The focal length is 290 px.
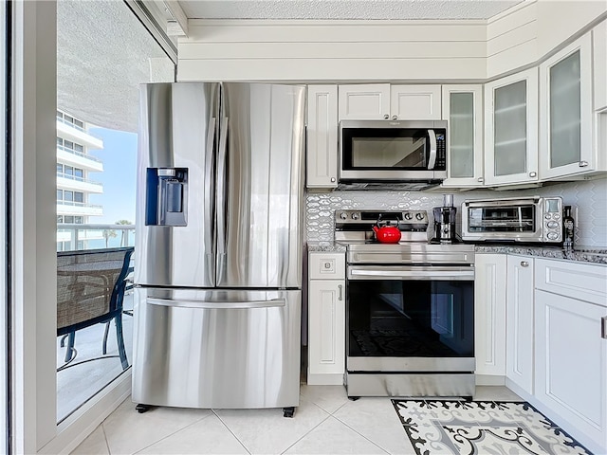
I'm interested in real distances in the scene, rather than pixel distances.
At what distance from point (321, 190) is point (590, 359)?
178cm

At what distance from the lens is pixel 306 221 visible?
95.3 inches

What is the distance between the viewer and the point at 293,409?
1.65 m

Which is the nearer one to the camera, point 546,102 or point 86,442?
point 86,442

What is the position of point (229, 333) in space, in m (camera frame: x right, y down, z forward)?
(-0.41, 0.58, 1.61)

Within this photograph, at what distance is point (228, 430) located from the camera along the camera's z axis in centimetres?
153

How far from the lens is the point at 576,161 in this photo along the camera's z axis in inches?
65.9

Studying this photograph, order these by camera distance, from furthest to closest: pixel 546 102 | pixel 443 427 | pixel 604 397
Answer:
1. pixel 546 102
2. pixel 443 427
3. pixel 604 397

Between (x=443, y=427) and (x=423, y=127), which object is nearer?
(x=443, y=427)

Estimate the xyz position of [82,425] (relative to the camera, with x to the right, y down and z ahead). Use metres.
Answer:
(-1.10, 0.98, 1.46)

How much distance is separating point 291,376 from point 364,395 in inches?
20.8

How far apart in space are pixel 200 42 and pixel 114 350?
6.98 ft

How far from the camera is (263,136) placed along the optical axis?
161 cm

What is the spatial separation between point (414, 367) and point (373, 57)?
82.6 inches

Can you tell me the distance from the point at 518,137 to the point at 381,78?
102cm

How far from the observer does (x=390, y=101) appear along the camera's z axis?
6.99ft

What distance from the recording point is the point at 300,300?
1.64 m

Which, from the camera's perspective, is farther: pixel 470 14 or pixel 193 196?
pixel 470 14

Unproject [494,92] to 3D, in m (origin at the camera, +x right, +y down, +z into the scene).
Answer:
(1.36, -0.96, 2.09)

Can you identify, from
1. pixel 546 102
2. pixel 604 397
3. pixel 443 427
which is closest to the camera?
pixel 604 397

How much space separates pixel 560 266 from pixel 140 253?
7.31 feet

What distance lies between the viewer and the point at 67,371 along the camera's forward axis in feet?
4.91

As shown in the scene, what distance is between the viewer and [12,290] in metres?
1.14
